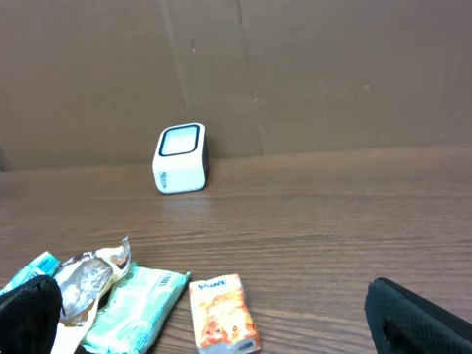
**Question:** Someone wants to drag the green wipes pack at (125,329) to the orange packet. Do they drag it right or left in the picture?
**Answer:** right

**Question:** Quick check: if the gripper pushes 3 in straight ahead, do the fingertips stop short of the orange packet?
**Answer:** yes

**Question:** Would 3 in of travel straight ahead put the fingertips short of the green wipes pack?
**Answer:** yes

